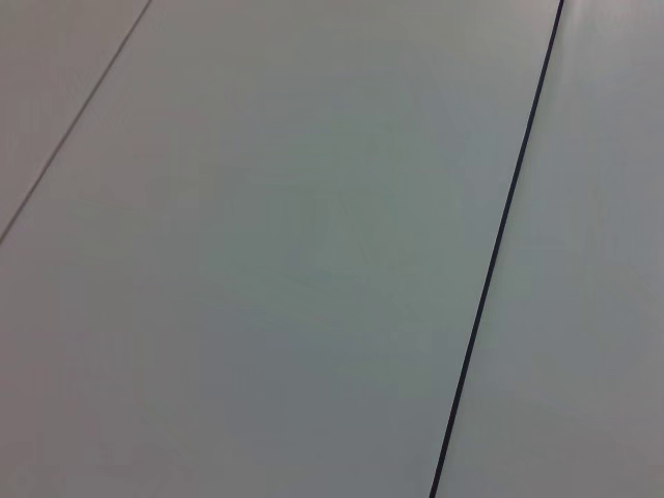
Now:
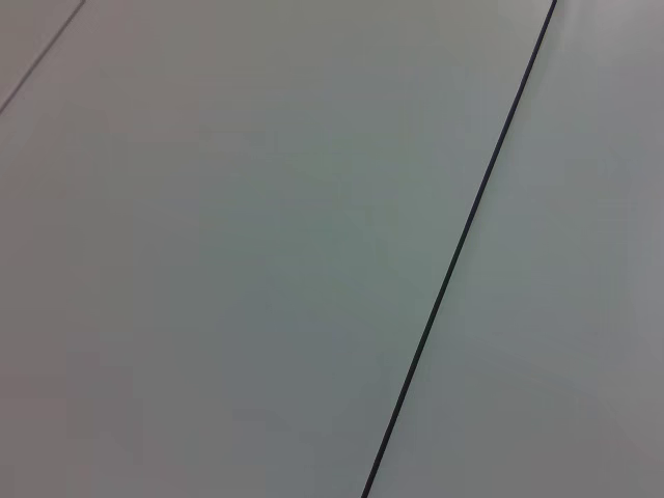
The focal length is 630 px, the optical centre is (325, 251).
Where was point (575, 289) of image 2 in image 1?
[604, 328]
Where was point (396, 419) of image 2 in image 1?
[440, 478]
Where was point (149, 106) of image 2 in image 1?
[168, 185]
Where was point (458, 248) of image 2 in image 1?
[482, 297]
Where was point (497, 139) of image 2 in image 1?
[509, 184]
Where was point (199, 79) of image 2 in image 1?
[213, 154]
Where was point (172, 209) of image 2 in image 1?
[199, 283]
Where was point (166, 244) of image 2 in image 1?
[196, 319]
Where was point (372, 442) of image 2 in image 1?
out of view
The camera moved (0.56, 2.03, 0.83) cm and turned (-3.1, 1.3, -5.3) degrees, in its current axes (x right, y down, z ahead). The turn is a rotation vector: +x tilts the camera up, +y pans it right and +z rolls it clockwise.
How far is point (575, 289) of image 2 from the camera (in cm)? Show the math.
Same point in image 1: (604, 328)
Lens distortion: small
Without the rotation = (604, 328) rotated by (3.1, -1.3, 5.3) degrees = (579, 317)
Shift in y = 317 − 289 = 28 px
Pixels from centre = 317 − 251 = 66 px
Depth = (focal length × move down − pixels from centre × move ahead) / shift = (630 × 2.03 − 66 × 0.83) / 28 = (1278.9 − 54.78) / 28 = 1224.12 / 28 = 43.7 cm
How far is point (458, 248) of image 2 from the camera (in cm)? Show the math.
Same point in image 1: (482, 297)
Lens distortion: small
Without the rotation = (482, 297) rotated by (3.1, -1.3, 5.3) degrees = (463, 276)
Shift in y = 276 − 248 = 28 px
Pixels from centre = 276 − 251 = 25 px
Depth = (focal length × move down − pixels from centre × move ahead) / shift = (630 × 2.03 − 25 × 0.83) / 28 = (1278.9 − 20.75) / 28 = 1258.15 / 28 = 44.9 cm
